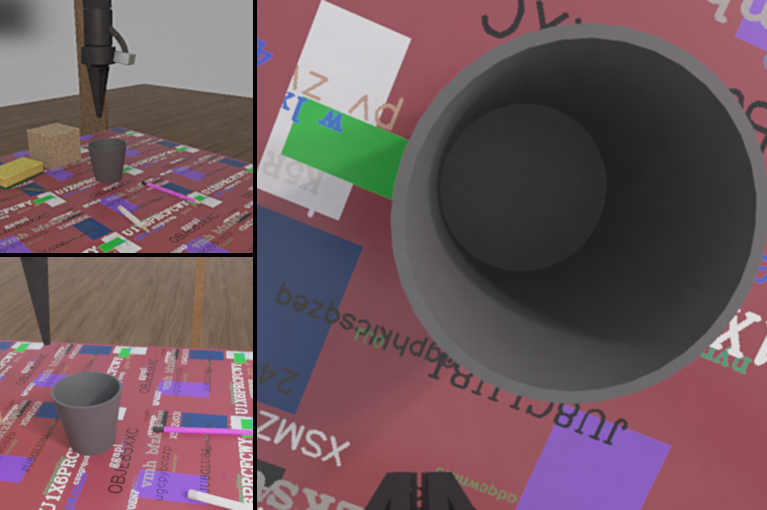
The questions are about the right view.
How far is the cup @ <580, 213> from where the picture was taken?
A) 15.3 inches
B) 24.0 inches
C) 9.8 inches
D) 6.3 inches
C
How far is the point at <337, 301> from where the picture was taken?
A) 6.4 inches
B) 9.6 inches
B
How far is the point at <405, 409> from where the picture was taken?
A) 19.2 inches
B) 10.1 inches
B
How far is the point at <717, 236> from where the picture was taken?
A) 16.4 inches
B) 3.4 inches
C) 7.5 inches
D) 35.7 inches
C
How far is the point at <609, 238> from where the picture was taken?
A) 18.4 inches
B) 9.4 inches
B
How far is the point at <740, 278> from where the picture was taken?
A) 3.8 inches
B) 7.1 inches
B
